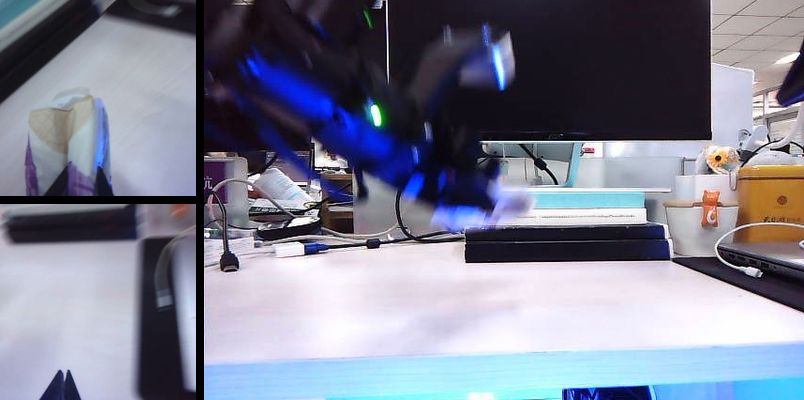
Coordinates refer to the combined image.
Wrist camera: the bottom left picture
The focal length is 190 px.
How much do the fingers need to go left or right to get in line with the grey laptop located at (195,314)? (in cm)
Right 15.1cm
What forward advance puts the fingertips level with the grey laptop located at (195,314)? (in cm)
13.8cm
